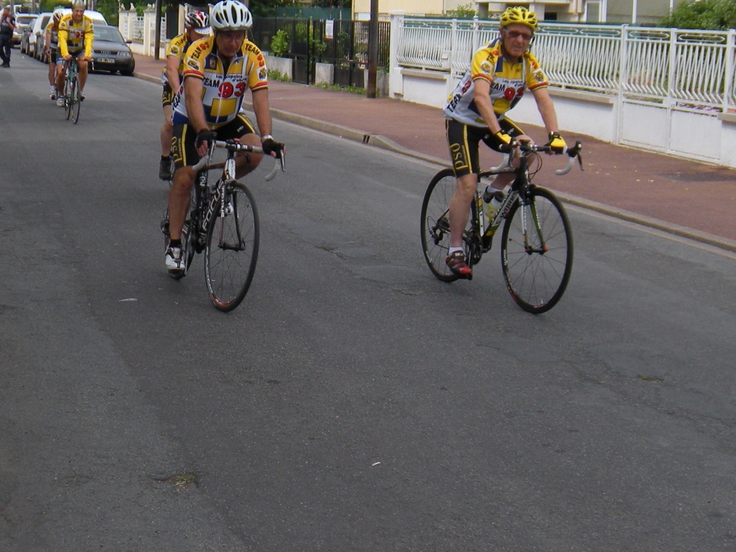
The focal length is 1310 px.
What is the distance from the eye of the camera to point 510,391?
643 cm

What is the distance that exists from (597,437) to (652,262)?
15.9 feet

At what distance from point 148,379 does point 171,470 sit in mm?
1325

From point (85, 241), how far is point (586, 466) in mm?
5773

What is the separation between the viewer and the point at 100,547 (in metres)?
4.42

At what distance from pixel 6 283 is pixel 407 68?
810 inches

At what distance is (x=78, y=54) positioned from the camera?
21.1 metres

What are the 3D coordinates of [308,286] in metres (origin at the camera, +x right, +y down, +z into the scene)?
(-0.40, 0.07, 8.70)

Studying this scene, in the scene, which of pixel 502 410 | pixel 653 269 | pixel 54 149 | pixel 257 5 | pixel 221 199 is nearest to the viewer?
pixel 502 410

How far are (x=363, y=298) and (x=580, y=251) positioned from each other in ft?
9.50

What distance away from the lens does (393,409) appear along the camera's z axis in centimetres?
606

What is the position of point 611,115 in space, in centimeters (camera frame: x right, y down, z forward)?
(370, -244, 2003)

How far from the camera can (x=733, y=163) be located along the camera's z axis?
55.4ft

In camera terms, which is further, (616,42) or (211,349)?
(616,42)

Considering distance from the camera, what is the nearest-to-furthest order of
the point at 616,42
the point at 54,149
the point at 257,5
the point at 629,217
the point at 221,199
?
the point at 221,199, the point at 629,217, the point at 54,149, the point at 616,42, the point at 257,5

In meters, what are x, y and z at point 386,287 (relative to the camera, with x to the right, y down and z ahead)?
(0.12, 0.07, 8.76)

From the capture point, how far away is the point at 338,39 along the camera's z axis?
3339 centimetres

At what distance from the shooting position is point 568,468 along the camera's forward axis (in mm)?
5340

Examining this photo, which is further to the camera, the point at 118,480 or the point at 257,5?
the point at 257,5

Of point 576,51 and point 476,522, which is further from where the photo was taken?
point 576,51

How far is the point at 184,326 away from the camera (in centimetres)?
753

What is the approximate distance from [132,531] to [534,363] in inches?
118

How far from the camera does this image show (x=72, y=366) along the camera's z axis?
6661mm
